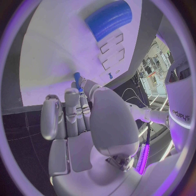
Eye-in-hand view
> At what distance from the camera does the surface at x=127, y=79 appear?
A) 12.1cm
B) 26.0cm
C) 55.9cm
C
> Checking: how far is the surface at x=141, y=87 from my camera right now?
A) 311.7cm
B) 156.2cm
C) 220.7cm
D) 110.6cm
D
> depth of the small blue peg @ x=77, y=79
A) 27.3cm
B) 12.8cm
B
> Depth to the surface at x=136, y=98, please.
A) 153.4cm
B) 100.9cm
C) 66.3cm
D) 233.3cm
C
